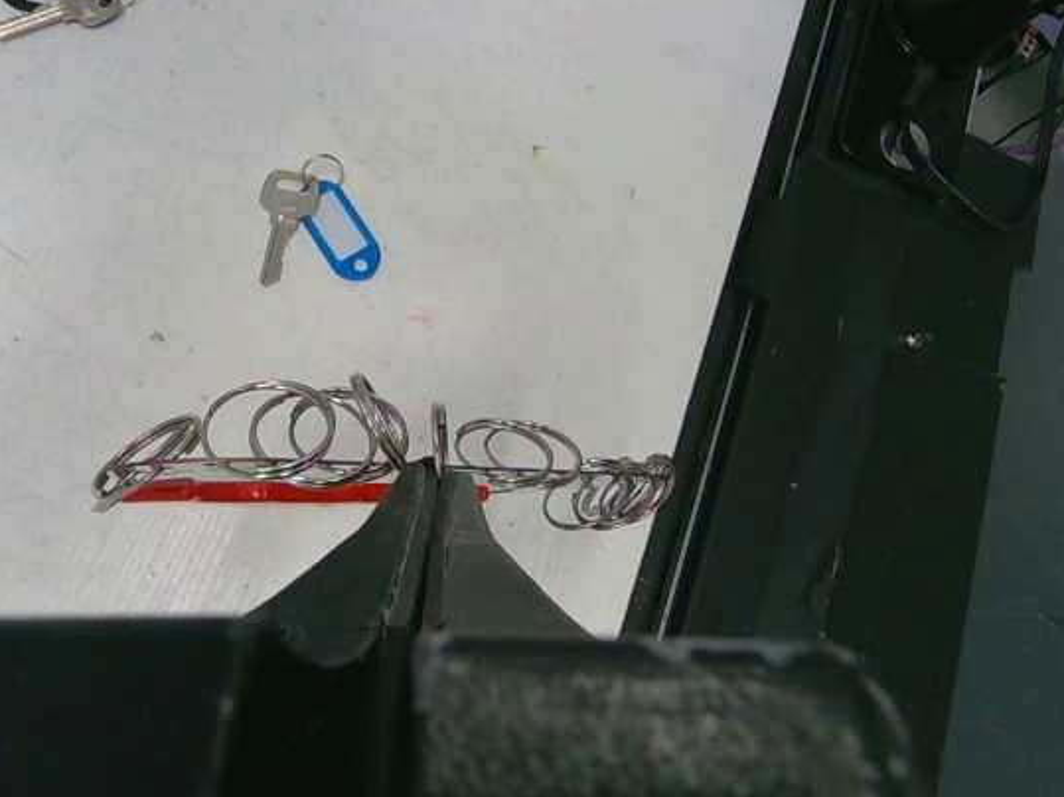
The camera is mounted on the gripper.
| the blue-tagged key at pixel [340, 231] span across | 2.2 cm |
